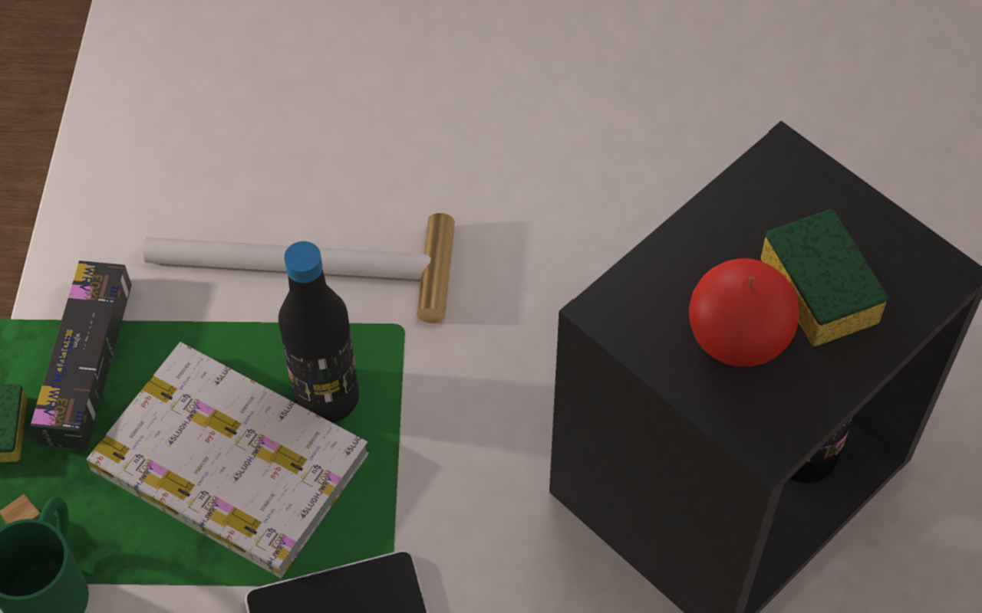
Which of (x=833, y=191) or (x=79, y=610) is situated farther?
(x=79, y=610)

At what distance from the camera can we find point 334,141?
5.758 ft

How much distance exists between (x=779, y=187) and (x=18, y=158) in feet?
5.512

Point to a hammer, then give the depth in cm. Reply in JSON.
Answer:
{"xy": [333, 261], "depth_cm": 164.8}

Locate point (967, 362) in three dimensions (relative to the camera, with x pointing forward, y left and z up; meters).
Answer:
(1.612, -0.447, -0.053)

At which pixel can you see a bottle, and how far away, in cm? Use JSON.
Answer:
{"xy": [317, 338], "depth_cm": 145.9}

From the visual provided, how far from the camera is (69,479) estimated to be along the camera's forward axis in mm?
1551

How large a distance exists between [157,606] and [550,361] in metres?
0.422

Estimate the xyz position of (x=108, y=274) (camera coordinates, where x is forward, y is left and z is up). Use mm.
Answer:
(1624, 361, 30)

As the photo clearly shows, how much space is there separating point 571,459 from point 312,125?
1.676 feet

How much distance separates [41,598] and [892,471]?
74.3 centimetres

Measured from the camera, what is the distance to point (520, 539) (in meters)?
1.517

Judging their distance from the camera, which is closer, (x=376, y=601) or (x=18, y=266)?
(x=376, y=601)

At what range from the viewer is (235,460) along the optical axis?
1.535 metres

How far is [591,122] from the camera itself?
69.54 inches

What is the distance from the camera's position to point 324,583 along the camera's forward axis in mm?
1487

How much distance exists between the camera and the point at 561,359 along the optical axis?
52.59 inches

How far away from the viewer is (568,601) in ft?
4.876

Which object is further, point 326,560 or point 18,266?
point 18,266
